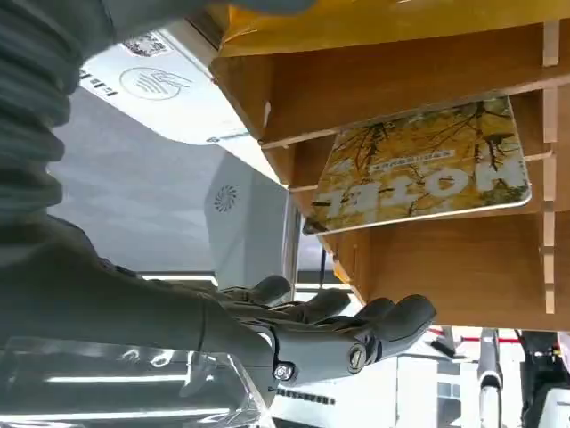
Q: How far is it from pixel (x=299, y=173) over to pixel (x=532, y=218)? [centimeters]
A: 13.2 cm
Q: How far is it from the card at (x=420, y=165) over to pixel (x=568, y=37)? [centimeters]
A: 5.4 cm
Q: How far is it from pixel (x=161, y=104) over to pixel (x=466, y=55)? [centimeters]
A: 17.1 cm
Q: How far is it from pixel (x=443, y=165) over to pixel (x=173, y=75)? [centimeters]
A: 15.5 cm
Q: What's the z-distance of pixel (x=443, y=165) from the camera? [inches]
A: 3.6 in
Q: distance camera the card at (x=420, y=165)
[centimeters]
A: 9.6 cm
